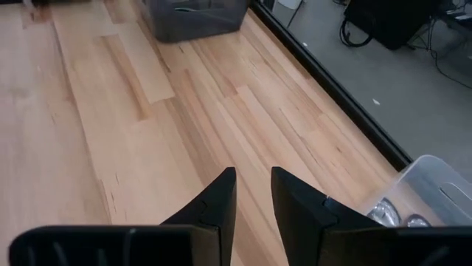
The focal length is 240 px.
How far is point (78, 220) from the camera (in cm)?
25.7
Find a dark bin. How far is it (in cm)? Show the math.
Pixel: (195, 26)
Opposite edges: (145, 21), (242, 21)
Apparent size = 242 − 145 = 97 px
Actual size ≈ 18.7 cm
Distance from the camera = focal length × actual size ÷ apparent size = 240 × 18.7 ÷ 97 = 46.3 cm
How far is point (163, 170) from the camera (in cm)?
30.4
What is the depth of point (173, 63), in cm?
41.2
